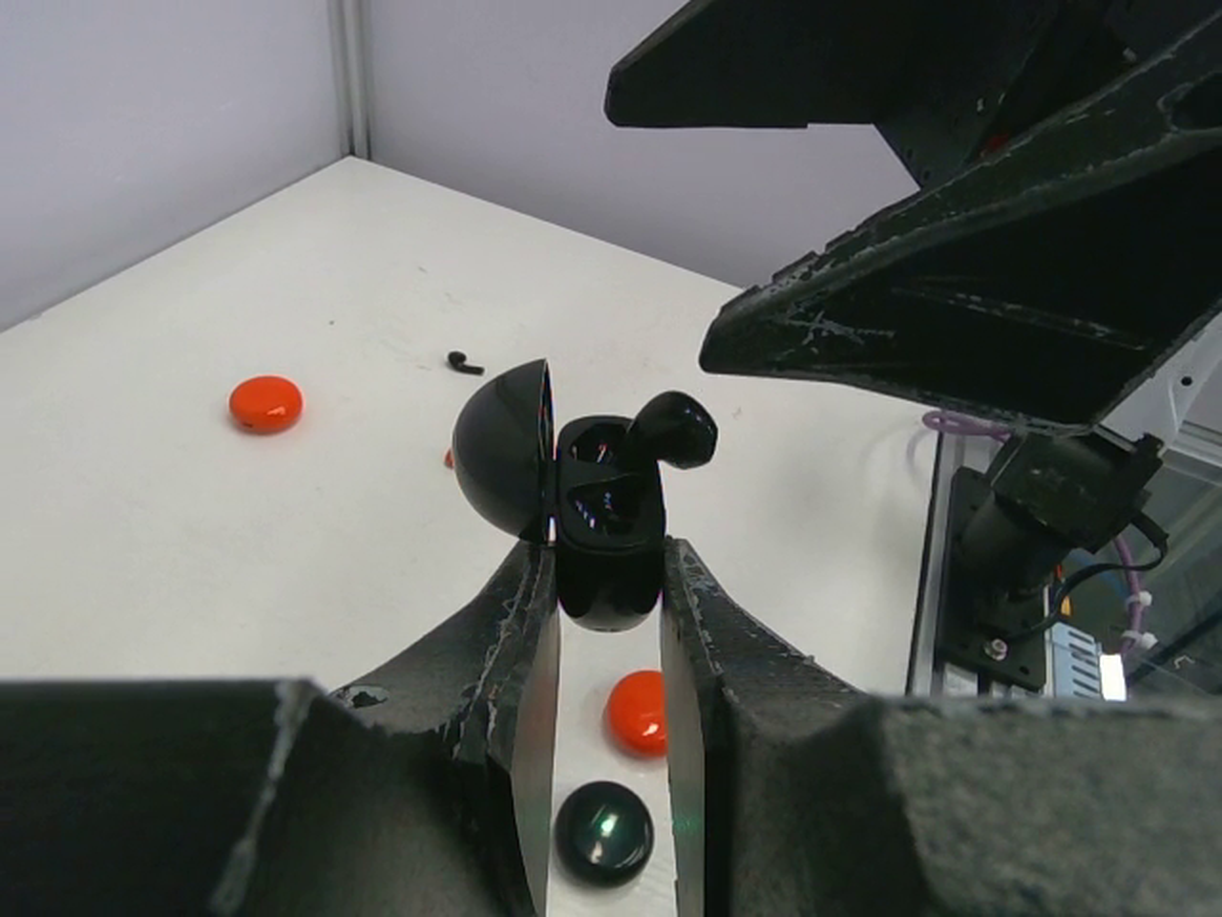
Do you know how wide the black earbud at column 673, row 430 is?
0.6 in.
Find the depth of the black earbud at column 673, row 430.
5.5 in.
